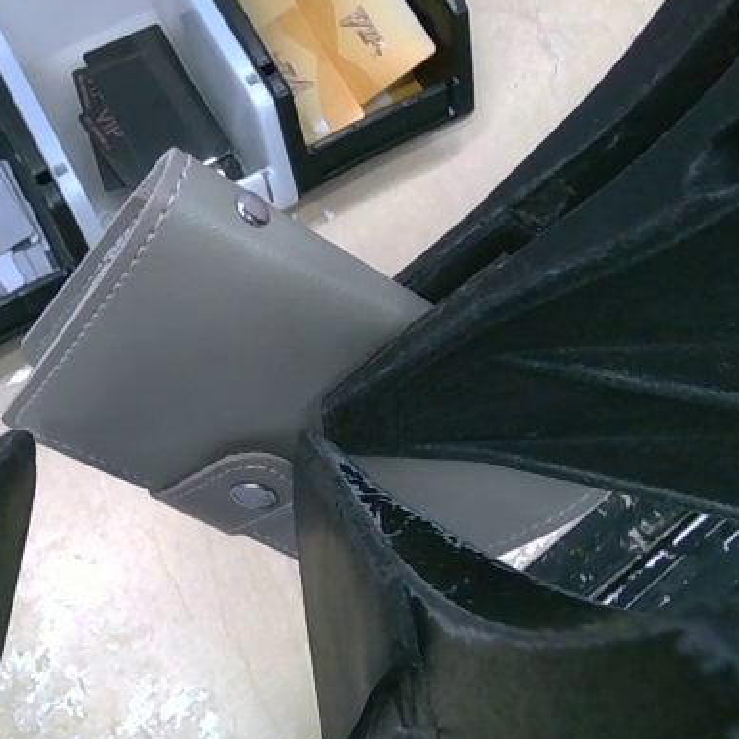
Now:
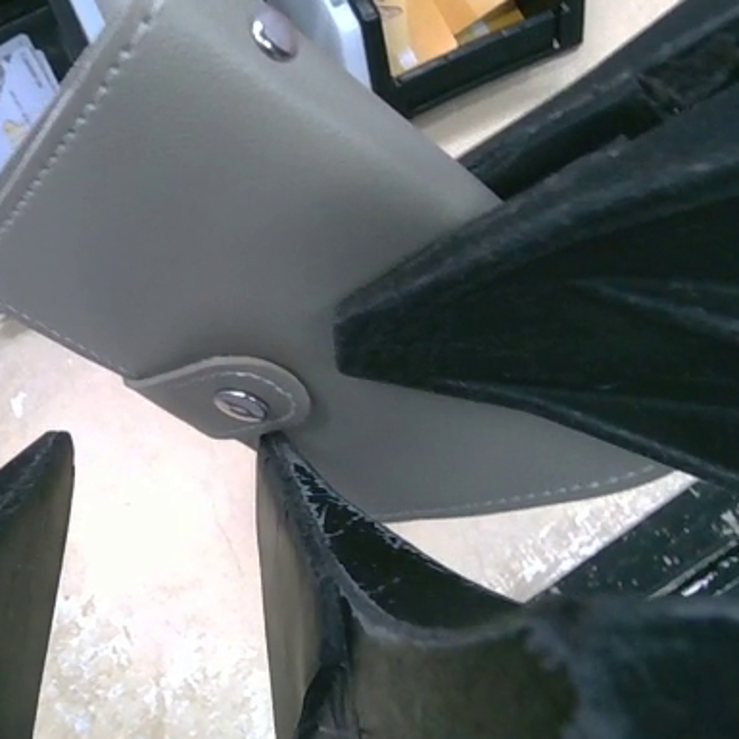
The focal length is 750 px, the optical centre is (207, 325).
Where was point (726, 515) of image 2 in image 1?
[632, 531]
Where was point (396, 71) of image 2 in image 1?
[310, 140]
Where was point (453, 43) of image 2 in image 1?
[361, 112]
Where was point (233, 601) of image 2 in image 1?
[183, 646]
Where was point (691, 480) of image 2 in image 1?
[602, 500]
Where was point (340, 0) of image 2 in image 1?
[255, 80]
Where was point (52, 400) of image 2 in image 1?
hidden
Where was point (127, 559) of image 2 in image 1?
[79, 611]
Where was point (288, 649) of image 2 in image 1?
on the gripper
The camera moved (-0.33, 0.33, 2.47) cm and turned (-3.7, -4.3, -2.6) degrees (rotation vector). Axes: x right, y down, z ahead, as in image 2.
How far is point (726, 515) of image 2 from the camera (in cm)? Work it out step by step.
Same point in image 1: (632, 531)
Lens distortion: too large to triangulate
Depth by eye ≈ 38.8 cm
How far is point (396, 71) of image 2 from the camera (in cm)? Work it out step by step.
Same point in image 1: (310, 140)
Lens distortion: small
With the camera's turn undone = (310, 140) rotated by (3.7, 4.3, 2.6) degrees = (380, 91)
Disparity in y = 91 - 71 = 20 px
Pixels from centre = 91 - 325 = -234 px
Depth = (focal length × move down - pixels from centre × move ahead) / disparity = (750 × 0.33 - (-234) × 2.47) / 20 = (247.5 - (-577.98)) / 20 = 825.48 / 20 = 41.3 cm
